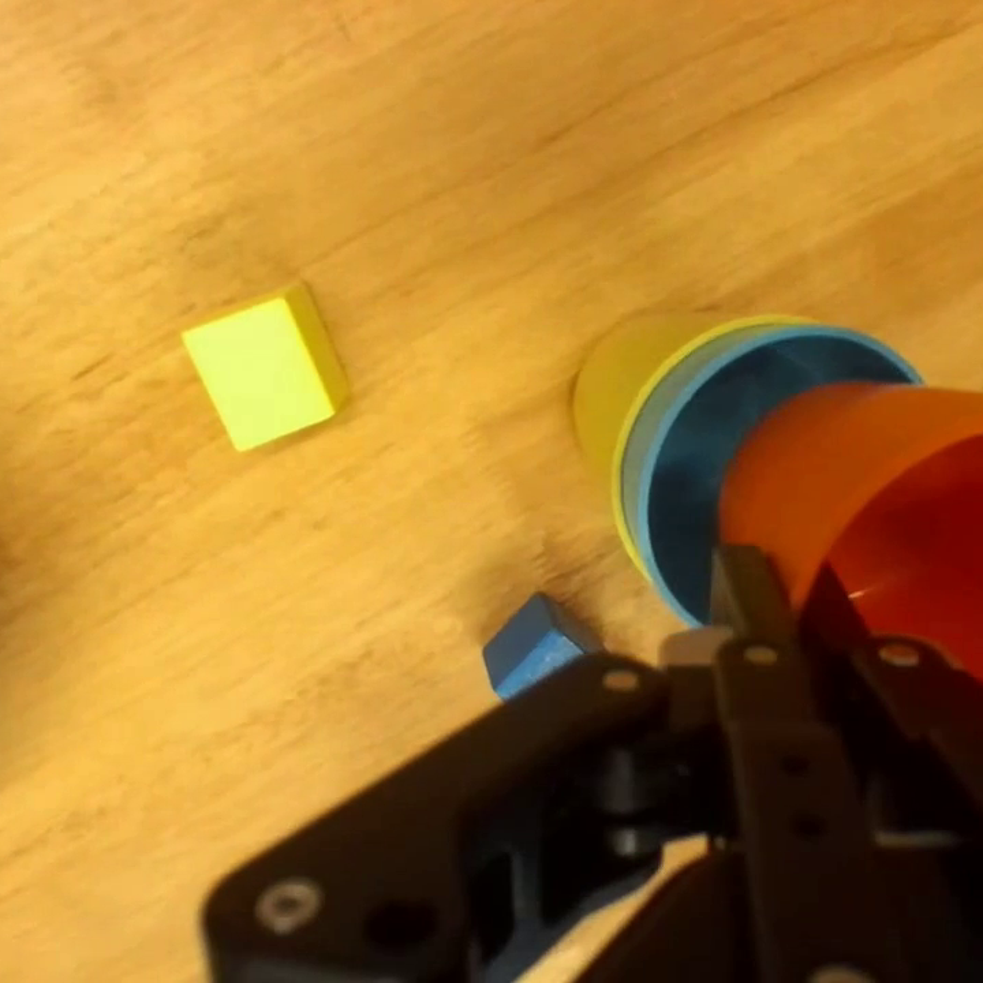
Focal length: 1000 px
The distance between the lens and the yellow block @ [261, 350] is 10.3 inches.
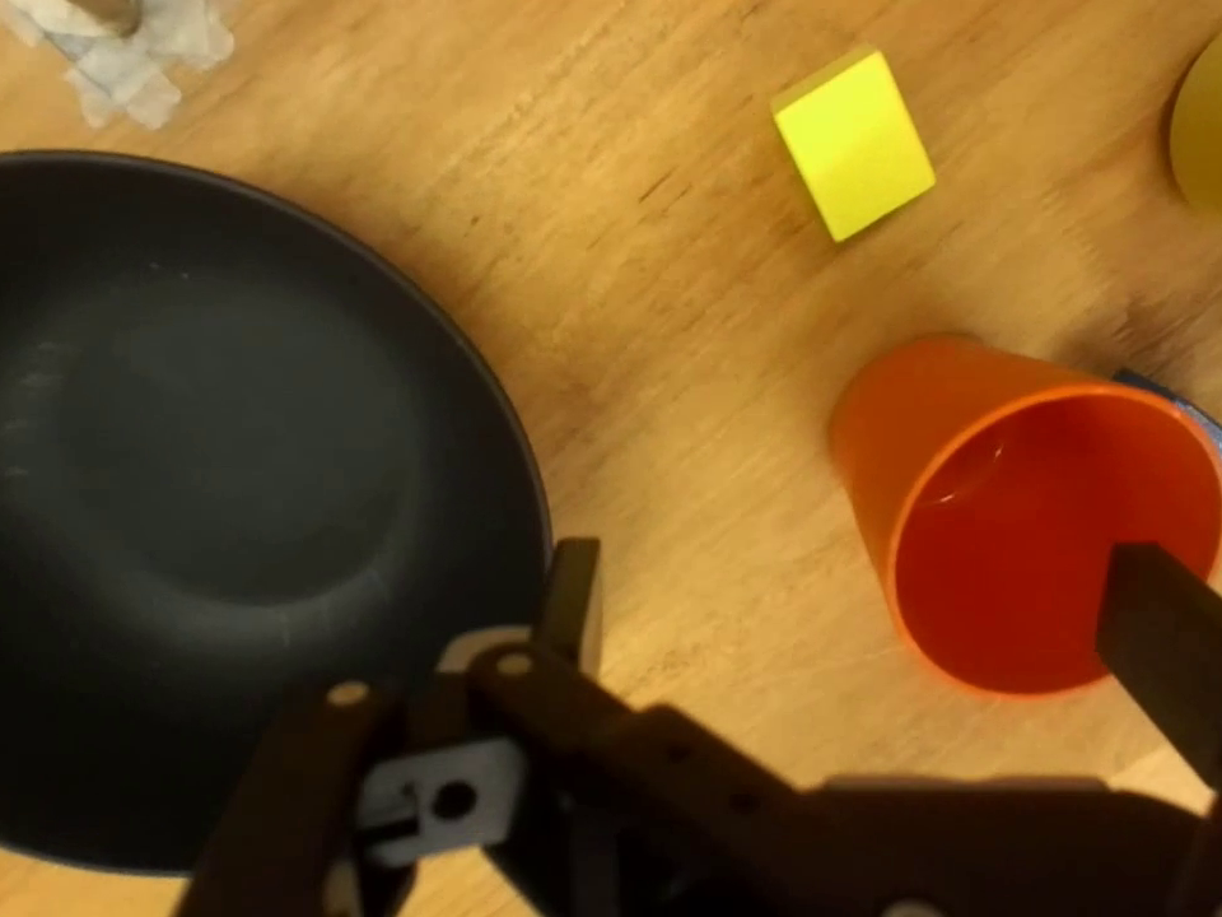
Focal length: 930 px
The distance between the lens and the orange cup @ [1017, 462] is 10.9 inches.
